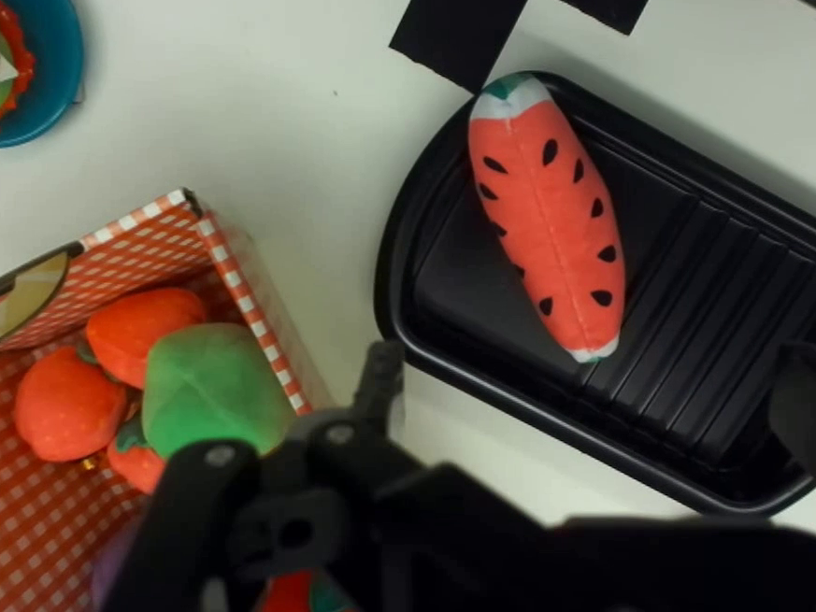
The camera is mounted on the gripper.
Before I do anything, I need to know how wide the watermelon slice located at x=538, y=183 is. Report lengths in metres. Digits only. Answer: 0.052
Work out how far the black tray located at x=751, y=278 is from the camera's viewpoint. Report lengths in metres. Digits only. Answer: 0.347
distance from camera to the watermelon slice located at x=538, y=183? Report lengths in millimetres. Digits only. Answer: 285
